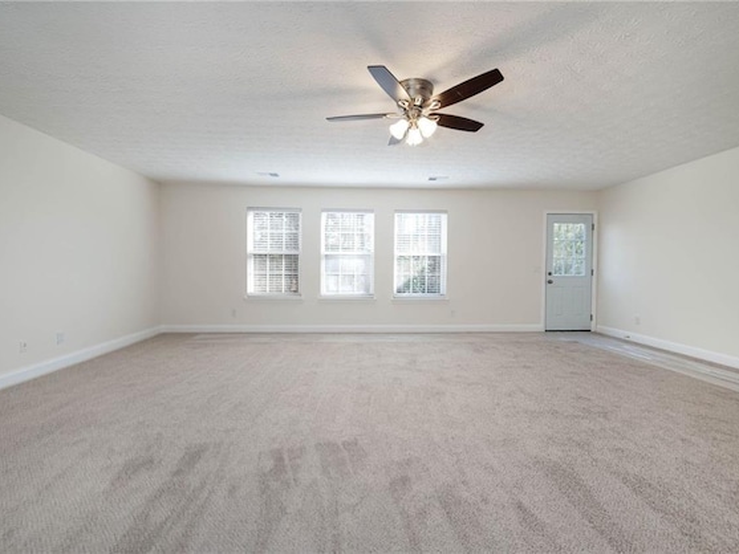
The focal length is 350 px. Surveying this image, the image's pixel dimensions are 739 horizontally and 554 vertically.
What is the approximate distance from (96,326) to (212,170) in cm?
248

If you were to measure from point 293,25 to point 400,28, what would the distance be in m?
0.58

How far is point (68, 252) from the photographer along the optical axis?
3880 mm

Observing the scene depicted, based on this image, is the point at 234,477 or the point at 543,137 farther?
the point at 543,137

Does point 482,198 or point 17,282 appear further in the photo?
point 482,198

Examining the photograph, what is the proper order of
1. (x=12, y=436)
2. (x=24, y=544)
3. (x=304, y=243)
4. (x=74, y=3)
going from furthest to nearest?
(x=304, y=243) → (x=12, y=436) → (x=74, y=3) → (x=24, y=544)

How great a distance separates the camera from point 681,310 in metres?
4.59

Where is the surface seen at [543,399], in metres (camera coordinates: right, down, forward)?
(1.47, 1.04, 2.99)

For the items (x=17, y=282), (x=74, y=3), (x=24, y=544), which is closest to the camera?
(x=24, y=544)

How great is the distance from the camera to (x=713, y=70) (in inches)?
91.9

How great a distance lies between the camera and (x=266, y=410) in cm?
271

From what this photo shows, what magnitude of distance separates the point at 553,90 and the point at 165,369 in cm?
445

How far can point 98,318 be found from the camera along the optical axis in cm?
437

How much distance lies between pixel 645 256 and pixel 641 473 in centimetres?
431

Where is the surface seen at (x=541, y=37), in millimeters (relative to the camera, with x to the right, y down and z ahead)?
(984, -1367, 2019)

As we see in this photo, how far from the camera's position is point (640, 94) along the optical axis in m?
2.67

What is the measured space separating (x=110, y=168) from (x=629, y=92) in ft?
18.6

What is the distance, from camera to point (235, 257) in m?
5.80

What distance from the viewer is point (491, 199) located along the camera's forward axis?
240 inches

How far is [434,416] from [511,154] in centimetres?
308

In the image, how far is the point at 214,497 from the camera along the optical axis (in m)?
1.68

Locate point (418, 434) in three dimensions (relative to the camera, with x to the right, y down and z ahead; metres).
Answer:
(0.33, 1.05, 2.35)

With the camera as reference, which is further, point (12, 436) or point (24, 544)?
point (12, 436)
